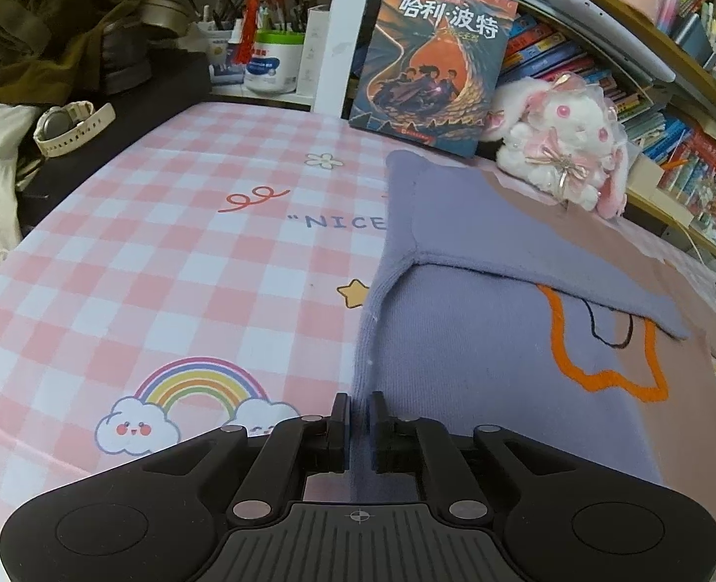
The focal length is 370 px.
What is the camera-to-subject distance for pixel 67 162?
250 mm

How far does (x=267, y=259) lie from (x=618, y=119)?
2.067ft

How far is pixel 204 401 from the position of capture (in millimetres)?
154

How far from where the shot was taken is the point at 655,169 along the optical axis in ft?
1.559

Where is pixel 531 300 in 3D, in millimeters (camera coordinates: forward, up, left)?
(235, -5, -120)

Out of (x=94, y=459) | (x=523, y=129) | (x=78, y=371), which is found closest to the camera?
(x=94, y=459)

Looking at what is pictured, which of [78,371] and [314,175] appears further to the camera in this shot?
[314,175]

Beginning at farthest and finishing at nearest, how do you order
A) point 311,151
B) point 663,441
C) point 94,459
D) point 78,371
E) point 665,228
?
point 665,228 → point 311,151 → point 663,441 → point 78,371 → point 94,459

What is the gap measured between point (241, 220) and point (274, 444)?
0.204 m

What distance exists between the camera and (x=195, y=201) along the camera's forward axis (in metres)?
0.263

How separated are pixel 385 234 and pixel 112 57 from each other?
14.55 inches

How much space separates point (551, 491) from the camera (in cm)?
5.8

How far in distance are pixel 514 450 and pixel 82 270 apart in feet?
0.817

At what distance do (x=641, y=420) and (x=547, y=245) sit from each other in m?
0.169

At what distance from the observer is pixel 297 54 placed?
463 millimetres

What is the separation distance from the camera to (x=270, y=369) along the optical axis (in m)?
0.174

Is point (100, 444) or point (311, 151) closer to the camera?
point (100, 444)

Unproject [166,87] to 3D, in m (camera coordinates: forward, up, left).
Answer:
(0.355, 0.250, 0.231)

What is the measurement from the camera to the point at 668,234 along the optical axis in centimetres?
51.6

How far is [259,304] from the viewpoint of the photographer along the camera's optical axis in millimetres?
203

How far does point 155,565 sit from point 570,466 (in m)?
0.085

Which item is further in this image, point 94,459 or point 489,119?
point 489,119

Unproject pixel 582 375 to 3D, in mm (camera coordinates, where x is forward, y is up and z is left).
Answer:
(201, -52, -144)
